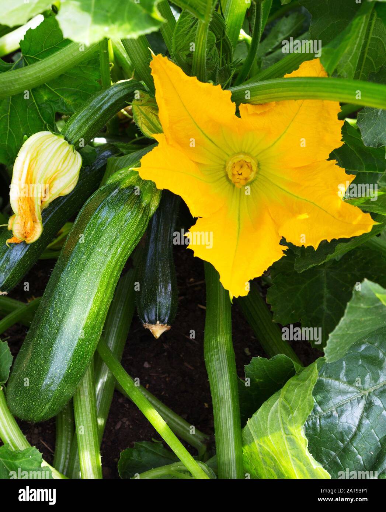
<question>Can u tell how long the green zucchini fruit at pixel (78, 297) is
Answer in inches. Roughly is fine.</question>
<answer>roughly 8 inches</answer>
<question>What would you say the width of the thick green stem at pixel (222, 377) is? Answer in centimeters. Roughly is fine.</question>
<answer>roughly 2 centimeters</answer>
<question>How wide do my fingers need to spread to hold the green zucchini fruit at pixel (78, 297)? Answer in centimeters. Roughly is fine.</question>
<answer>roughly 5 centimeters</answer>
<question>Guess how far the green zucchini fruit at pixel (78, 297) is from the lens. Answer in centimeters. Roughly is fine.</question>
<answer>roughly 59 centimeters</answer>
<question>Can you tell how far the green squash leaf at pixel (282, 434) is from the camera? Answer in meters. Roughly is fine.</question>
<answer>roughly 0.56 meters</answer>
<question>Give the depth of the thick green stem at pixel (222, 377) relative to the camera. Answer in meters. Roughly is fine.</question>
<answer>roughly 0.62 meters</answer>
